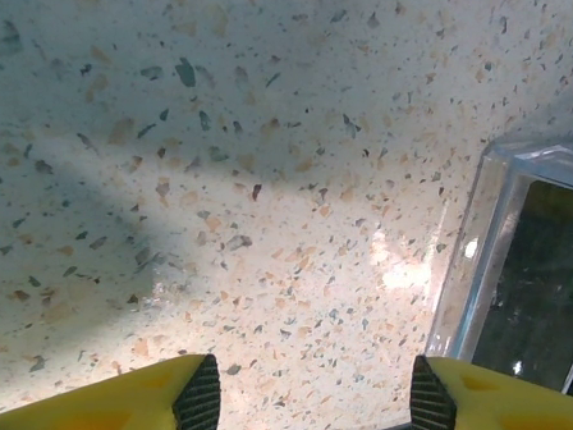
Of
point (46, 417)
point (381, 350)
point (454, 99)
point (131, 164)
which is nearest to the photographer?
point (46, 417)

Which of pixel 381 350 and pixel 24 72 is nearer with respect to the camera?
pixel 24 72

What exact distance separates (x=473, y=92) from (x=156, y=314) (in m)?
0.095

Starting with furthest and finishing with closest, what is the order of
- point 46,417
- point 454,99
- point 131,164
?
point 454,99 → point 131,164 → point 46,417

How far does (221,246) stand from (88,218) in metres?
0.028

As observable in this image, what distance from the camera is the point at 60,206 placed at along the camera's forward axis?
0.085 m

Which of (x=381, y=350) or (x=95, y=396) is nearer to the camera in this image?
(x=95, y=396)

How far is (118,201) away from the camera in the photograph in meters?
0.090

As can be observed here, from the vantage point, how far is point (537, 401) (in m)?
0.070

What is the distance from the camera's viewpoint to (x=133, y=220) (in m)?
0.094

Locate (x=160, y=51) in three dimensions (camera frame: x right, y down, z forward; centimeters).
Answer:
(-2.1, -2.7, 8.2)

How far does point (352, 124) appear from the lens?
0.111 m

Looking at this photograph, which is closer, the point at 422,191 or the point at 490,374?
the point at 490,374

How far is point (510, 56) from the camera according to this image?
13.0 centimetres

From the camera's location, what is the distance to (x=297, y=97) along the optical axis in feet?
0.329

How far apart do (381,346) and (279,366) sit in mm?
39

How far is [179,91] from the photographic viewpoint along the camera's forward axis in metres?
0.087

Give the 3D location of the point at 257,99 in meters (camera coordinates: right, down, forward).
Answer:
(-0.005, -0.022, 0.096)

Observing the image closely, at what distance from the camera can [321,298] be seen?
0.432 feet

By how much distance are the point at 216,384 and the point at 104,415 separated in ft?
0.084

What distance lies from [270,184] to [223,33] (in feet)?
0.108

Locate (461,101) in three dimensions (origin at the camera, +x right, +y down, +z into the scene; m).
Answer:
(0.045, -0.029, 0.126)

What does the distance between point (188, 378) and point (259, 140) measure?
0.153ft
